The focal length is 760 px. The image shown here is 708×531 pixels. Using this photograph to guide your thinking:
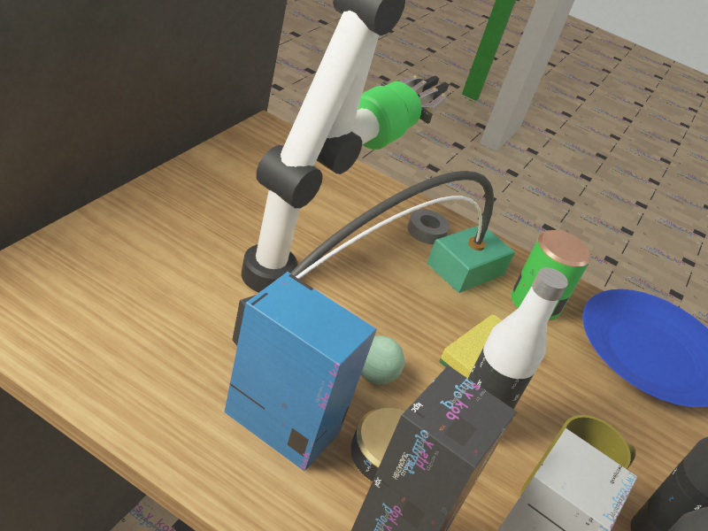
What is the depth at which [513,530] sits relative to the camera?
2.124 feet

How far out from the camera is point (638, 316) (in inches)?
43.38

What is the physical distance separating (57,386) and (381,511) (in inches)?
14.68

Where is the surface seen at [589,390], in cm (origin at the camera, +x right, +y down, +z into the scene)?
(30.2, 16.0, 96.9)

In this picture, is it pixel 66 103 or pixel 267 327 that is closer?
pixel 267 327

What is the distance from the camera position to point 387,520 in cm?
63.6

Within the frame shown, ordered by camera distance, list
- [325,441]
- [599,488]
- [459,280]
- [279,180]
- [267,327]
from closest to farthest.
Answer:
[599,488], [267,327], [325,441], [279,180], [459,280]

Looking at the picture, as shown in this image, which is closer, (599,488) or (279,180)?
(599,488)

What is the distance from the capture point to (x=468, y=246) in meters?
1.063

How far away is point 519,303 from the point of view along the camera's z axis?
3.443 feet

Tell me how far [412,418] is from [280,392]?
0.207 meters

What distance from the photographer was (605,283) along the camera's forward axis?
9.238ft

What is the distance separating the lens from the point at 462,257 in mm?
1041

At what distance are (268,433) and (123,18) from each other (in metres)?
0.514

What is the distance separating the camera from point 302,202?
2.892 feet

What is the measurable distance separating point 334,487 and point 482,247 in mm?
432

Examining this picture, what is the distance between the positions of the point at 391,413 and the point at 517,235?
2.199 m

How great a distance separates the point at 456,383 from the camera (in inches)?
23.87

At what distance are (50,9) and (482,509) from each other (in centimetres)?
69.4

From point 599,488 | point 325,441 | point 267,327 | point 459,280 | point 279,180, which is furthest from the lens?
point 459,280

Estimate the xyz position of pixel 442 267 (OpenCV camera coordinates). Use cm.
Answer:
(12.4, 0.3, 106.5)

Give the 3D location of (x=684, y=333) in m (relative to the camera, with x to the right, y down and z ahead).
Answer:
(0.477, 0.098, 1.092)

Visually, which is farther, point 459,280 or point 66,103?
point 459,280
